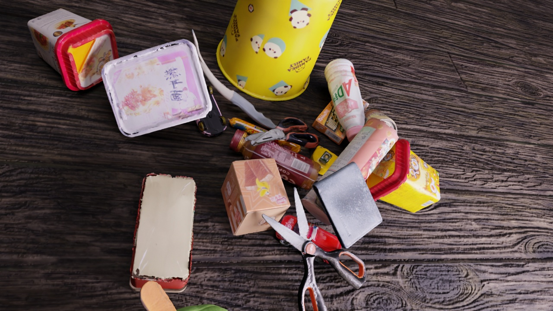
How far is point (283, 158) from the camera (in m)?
0.728
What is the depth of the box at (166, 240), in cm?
60.2
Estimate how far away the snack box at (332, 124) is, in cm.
90.6
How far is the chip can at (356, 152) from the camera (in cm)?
74.2
